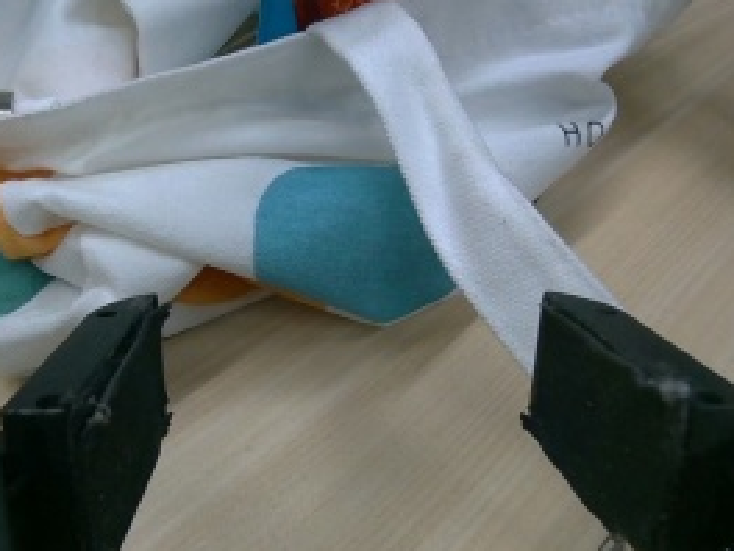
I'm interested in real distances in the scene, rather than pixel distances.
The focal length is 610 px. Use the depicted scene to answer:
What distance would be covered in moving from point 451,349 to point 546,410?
106mm

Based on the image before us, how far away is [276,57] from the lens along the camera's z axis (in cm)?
16.5

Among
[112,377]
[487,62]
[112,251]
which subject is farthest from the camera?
[487,62]

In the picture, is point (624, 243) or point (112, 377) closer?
point (112, 377)

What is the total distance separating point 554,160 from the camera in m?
0.20

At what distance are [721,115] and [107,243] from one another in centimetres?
30.8

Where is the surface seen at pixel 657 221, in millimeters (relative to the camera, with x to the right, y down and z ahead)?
(118, -22, 260)

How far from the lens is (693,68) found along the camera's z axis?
0.35 metres

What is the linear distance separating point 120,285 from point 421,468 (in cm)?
9.7

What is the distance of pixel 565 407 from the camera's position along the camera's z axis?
0.09m

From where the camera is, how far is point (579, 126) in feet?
0.68

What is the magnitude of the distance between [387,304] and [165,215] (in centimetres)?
6.7

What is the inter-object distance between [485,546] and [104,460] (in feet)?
0.40

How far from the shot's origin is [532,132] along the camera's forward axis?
19.8 cm

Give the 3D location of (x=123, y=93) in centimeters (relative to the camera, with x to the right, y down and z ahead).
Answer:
(-6.7, -5.0, 16.2)

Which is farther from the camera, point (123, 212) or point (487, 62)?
point (487, 62)

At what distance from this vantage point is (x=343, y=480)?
166 mm

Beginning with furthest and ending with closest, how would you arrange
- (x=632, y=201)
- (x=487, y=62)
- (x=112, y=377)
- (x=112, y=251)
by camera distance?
(x=632, y=201)
(x=487, y=62)
(x=112, y=251)
(x=112, y=377)

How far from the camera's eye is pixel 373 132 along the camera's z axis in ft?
0.58

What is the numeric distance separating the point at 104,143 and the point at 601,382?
147mm

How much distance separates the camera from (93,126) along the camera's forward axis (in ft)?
0.54

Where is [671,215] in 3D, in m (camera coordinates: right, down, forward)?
(0.125, -0.025, 0.264)

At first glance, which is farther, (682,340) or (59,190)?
(682,340)
